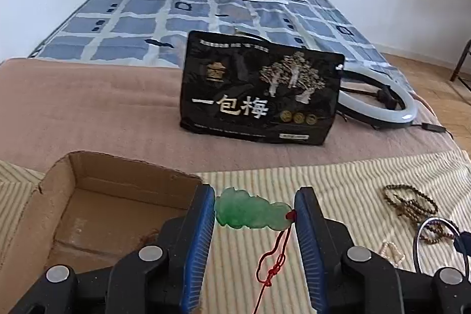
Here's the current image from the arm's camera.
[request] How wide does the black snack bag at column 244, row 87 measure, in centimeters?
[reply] 15.0
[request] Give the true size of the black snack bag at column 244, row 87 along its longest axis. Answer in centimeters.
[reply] 23.0
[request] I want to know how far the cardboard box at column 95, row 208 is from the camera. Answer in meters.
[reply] 0.314
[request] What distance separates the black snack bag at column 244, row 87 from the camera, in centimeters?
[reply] 45.1
